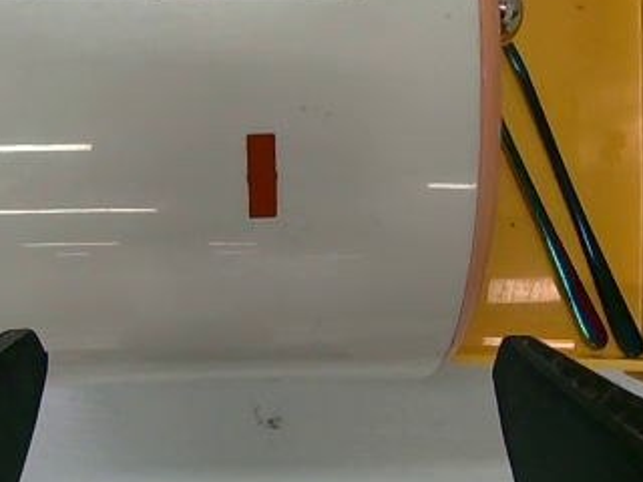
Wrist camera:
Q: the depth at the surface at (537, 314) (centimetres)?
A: 34.2
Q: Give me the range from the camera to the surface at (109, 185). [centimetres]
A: 19.6
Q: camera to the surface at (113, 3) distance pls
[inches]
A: 7.5
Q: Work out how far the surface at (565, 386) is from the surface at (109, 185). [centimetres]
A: 12.5
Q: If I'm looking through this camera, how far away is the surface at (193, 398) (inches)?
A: 16.6
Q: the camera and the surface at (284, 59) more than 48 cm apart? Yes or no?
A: No
